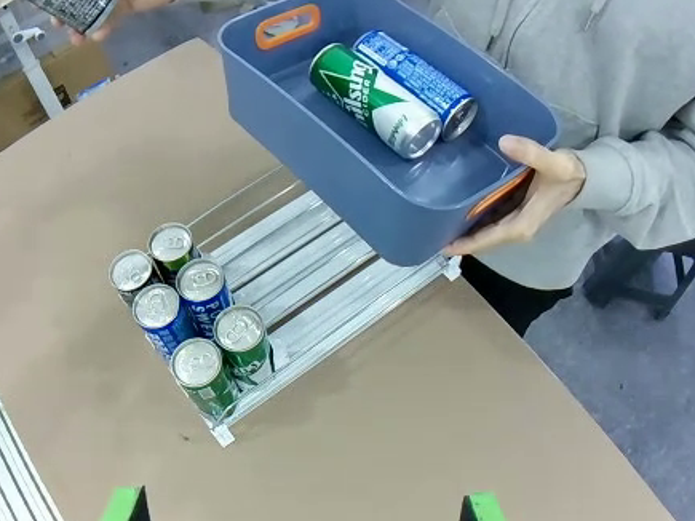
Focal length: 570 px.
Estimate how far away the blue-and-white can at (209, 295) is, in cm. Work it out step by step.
True span ≈ 4.7 cm
Edge pixels: (186, 306), (228, 288)
Span in pixels = sqrt((228 - 186)^2 + (306 - 288)^2) = 46 px
Distance = focal length * true span / span in pixels = 570 * 4.7 / 46 = 58.2 cm
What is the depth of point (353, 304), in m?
0.725
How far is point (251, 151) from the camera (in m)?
0.837
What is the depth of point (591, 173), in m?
0.425
